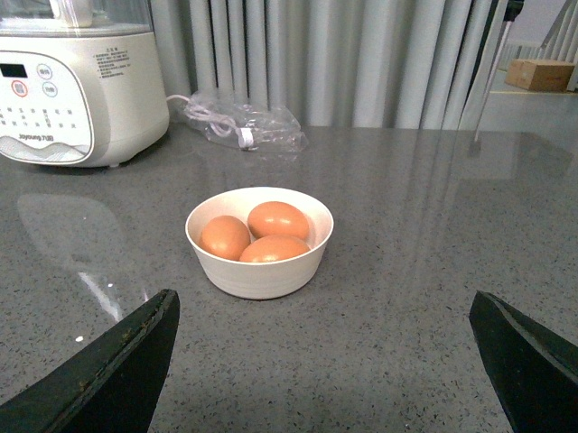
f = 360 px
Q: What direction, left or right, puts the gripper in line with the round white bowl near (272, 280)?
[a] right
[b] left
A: [b] left
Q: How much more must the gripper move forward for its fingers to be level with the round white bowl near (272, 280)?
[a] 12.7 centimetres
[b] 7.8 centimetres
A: [a] 12.7 centimetres
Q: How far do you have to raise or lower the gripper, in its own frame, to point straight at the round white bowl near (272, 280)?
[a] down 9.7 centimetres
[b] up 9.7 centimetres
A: [a] down 9.7 centimetres
